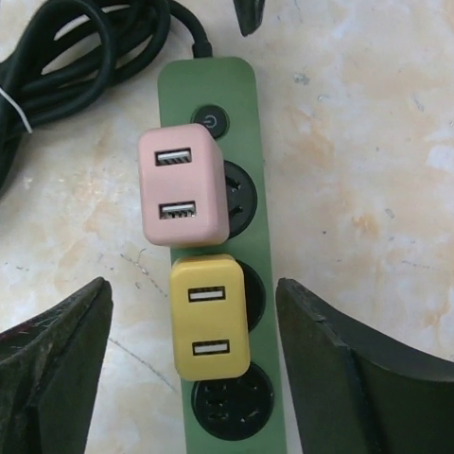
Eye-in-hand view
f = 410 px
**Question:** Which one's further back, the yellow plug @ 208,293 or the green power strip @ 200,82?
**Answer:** the green power strip

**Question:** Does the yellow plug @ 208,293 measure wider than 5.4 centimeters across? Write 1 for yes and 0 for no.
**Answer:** 0

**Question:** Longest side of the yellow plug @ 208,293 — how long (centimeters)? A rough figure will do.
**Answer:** roughly 4 centimeters

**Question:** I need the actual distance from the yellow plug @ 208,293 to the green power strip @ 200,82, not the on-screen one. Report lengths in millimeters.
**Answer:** roughly 102 millimeters

